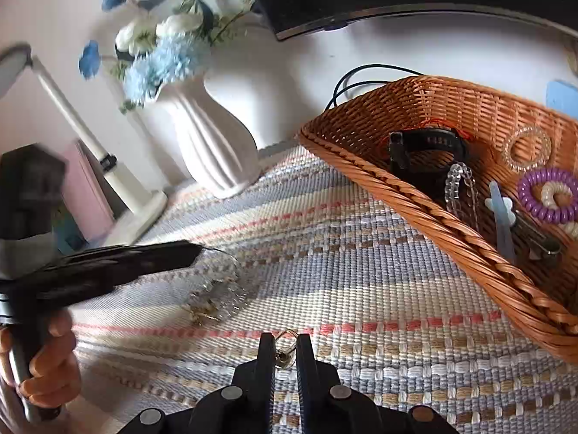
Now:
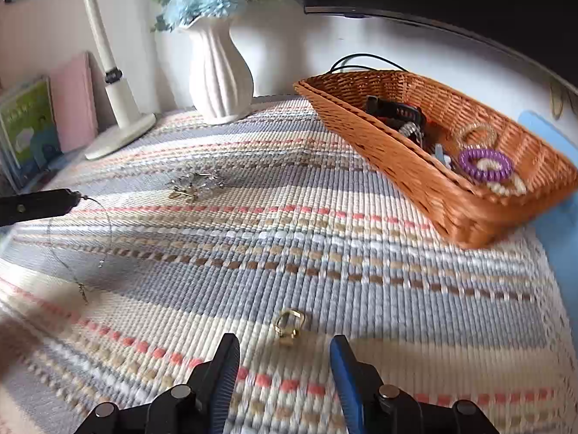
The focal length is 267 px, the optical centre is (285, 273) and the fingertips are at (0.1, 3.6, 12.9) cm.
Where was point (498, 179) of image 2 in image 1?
[573, 218]
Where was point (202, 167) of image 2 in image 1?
[220, 267]
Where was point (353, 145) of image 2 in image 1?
[387, 201]
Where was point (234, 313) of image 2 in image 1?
out of view
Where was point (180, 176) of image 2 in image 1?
[199, 286]
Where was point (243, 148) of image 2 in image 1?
[261, 231]
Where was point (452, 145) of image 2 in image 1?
[504, 169]
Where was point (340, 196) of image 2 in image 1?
[386, 294]
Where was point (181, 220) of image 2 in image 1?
[208, 352]
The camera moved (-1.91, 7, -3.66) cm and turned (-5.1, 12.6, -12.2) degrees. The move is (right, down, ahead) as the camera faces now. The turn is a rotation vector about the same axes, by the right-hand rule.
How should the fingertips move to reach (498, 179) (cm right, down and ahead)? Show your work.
Match in image 1: (573, 218)
Lens distortion: too large to triangulate
Depth by eye ≈ 16.3 cm
Right of the camera ≈ 18.4 cm
Down from the camera ≈ -8.0 cm
Offset = (right, down, depth) - fingertips = (18.4, -8.0, 16.3) - (0.1, 3.6, 12.9) = (18.3, -11.6, 3.4) cm
Would the fingertips close on that exact spot? no
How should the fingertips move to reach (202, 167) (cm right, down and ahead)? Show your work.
Match in image 1: (220, 267)
Lens distortion: too large to triangulate
Depth by eye ≈ 26.4 cm
Right of the camera ≈ -9.0 cm
Down from the camera ≈ -11.5 cm
Offset = (right, down, depth) - fingertips = (-9.0, -11.5, 26.4) - (0.1, 3.6, 12.9) = (-9.1, -15.1, 13.5) cm
Would the fingertips close on that exact spot? no
